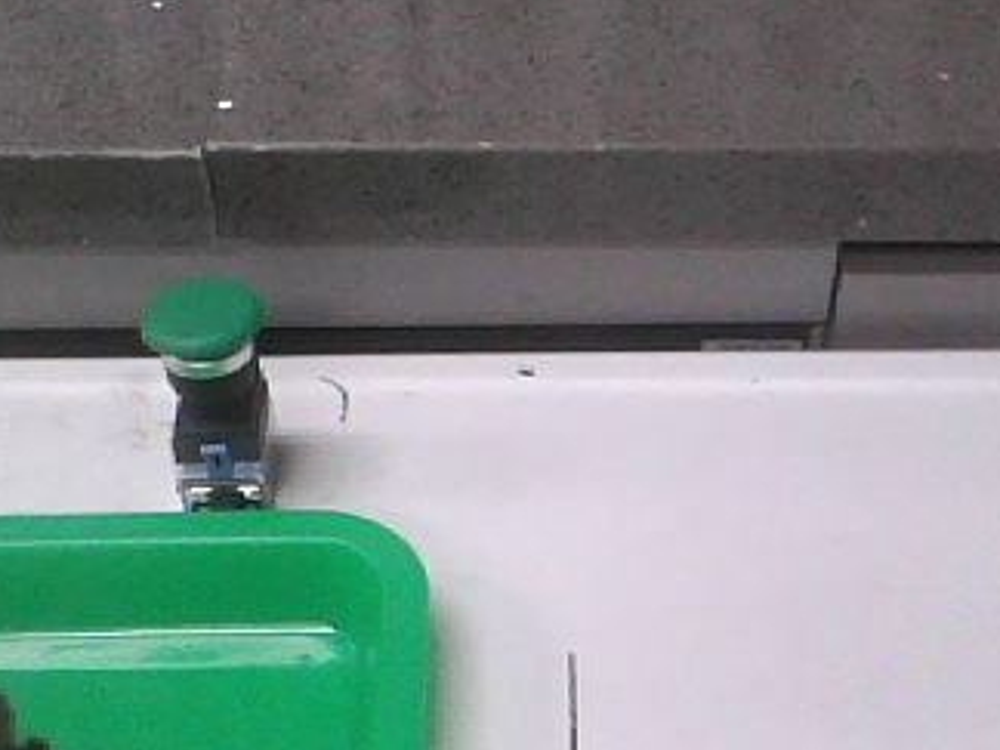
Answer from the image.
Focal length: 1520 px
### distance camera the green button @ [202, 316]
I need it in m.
The camera is 0.479 m from the green button @ [202, 316].

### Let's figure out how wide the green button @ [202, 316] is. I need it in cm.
My estimate is 3.7 cm.

